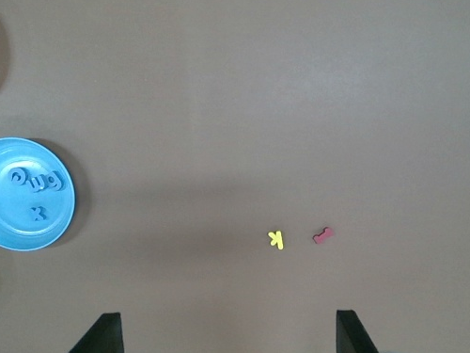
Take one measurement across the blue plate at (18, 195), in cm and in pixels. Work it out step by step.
Physical span ~ 19.5 cm
Edges: (17, 138), (17, 249)
Apparent span = 249 - 138 = 111 px
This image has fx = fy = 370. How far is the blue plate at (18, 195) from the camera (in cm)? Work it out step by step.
Distance from the camera = focal length * physical span / apparent span = 370 * 19.5 / 111 = 65.0 cm
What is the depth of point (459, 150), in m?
0.61
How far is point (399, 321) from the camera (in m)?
0.66
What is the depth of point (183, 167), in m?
0.63
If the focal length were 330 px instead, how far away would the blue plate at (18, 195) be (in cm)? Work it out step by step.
Distance from the camera = focal length * physical span / apparent span = 330 * 19.5 / 111 = 58.0 cm
